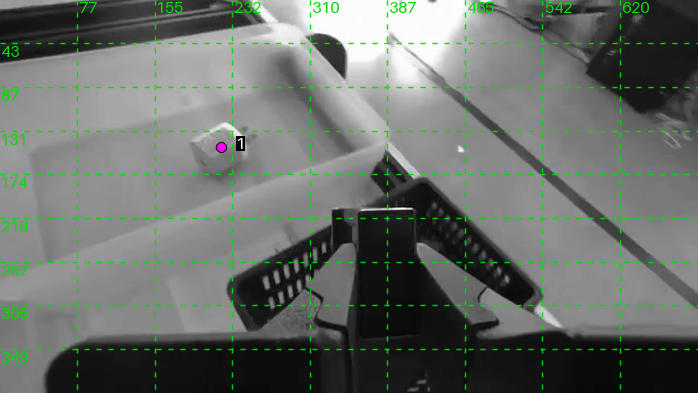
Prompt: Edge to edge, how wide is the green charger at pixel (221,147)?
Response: 3.6 cm.

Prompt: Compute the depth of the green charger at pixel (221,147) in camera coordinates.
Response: 28.4 cm.

